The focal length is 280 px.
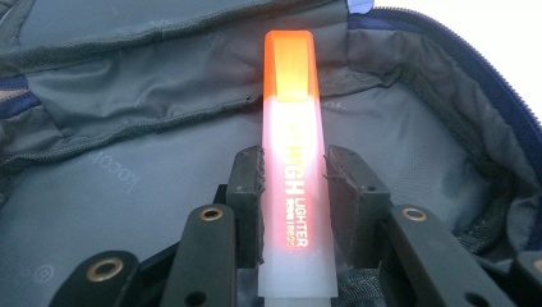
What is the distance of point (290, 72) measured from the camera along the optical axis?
0.338 ft

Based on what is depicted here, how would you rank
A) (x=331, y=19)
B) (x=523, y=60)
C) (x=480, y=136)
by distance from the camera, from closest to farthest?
(x=480, y=136) → (x=331, y=19) → (x=523, y=60)

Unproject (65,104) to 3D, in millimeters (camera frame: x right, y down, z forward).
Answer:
(-94, -22, 127)

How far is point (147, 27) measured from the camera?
12.8 centimetres

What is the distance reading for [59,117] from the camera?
0.420 feet

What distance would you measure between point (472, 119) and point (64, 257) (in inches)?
6.88

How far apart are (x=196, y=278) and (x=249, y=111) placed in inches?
3.93

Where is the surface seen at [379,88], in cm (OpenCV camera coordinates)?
(5.8, -3.4, 14.7)

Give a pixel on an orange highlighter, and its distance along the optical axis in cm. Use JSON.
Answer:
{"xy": [293, 159], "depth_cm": 8.9}

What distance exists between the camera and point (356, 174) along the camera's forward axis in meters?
0.078

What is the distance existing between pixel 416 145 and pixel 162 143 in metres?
0.119

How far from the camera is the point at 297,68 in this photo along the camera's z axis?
0.341 feet

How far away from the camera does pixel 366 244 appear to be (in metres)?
0.074

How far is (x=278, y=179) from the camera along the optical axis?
86 millimetres

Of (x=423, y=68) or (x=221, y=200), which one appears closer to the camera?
(x=221, y=200)

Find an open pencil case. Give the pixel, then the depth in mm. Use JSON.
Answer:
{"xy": [128, 159], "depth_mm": 127}

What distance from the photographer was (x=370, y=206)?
0.071 metres

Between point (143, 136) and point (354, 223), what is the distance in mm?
105

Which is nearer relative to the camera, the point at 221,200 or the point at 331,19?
the point at 221,200
